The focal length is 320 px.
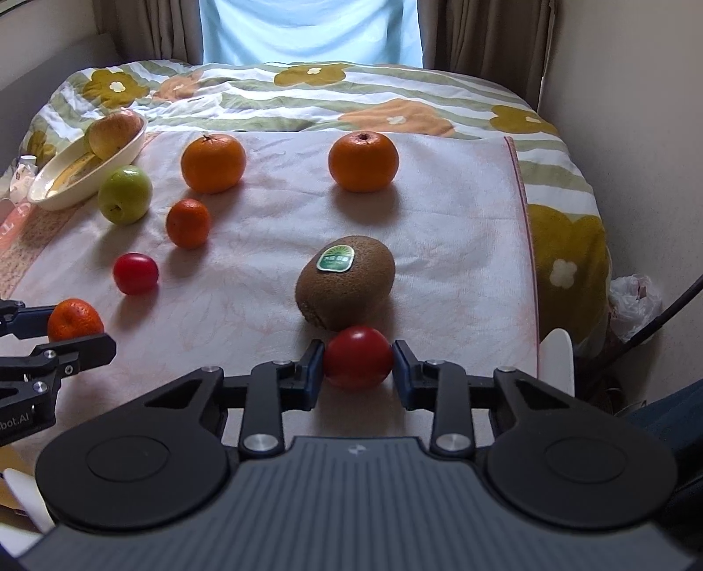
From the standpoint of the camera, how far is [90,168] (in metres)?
0.320

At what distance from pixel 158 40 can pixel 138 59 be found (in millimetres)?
169

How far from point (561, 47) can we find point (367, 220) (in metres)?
1.234

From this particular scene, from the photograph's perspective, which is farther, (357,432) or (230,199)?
(230,199)

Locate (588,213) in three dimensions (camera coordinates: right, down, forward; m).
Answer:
(0.420, -0.101, 0.474)

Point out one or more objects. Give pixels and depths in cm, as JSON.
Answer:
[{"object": "green sticker", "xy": [336, 259], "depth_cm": 16.9}, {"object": "small glossy red tomato", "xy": [358, 363], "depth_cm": 12.6}]

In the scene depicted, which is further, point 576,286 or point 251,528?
point 576,286

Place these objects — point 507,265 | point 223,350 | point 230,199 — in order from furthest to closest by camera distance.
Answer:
point 230,199 > point 507,265 > point 223,350

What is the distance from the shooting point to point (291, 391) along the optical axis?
0.094 metres

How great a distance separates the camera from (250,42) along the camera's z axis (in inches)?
51.02

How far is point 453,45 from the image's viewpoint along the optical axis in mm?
1101

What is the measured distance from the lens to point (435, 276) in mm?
204

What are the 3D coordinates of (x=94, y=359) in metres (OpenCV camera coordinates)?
(-0.135, 0.047, 0.125)

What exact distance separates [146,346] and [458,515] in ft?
0.648

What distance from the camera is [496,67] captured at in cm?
110.2

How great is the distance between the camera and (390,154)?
24.3cm

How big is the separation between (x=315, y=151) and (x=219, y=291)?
0.586 feet

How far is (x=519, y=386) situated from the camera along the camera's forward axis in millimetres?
81
